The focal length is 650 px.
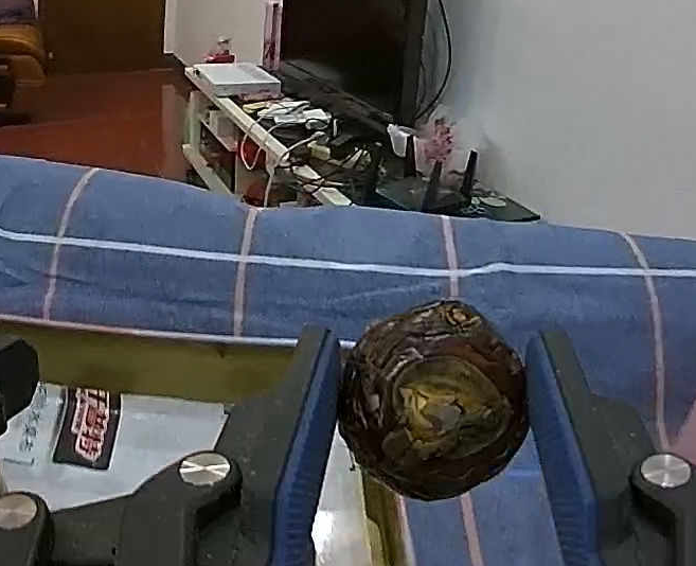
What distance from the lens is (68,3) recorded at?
368.1 centimetres

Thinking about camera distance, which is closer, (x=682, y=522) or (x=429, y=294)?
(x=682, y=522)

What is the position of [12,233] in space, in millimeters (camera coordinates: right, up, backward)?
(-161, 18, -283)

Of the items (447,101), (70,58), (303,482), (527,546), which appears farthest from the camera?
(70,58)

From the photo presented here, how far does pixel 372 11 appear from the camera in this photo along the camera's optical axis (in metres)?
1.542

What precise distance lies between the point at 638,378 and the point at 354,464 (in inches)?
4.93

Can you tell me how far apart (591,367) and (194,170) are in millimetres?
2386

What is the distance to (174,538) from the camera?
0.233ft

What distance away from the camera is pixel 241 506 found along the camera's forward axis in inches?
3.19

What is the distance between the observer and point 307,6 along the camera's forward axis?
1841 mm

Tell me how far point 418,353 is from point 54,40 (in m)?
4.401

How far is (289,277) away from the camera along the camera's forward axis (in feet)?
0.902

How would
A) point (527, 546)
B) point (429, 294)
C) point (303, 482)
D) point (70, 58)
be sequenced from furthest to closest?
point (70, 58), point (429, 294), point (527, 546), point (303, 482)

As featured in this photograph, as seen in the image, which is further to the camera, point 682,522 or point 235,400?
point 235,400

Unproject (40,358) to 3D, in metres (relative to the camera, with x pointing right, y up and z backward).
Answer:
(-0.121, -0.033, -0.237)

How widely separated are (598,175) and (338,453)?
3.601ft

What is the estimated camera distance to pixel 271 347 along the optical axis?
0.234 metres

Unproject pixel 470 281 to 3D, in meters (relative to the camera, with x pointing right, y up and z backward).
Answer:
(0.052, 0.000, -0.274)

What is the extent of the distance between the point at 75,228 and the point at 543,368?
0.242 meters

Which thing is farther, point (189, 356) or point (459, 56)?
point (459, 56)

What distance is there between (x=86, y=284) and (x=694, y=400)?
0.895 feet

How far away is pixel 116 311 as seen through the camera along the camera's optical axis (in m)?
0.272

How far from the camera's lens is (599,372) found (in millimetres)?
260
